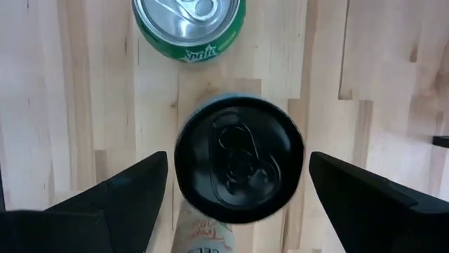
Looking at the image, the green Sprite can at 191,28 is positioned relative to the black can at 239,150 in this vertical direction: up.
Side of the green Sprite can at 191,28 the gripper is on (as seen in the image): right
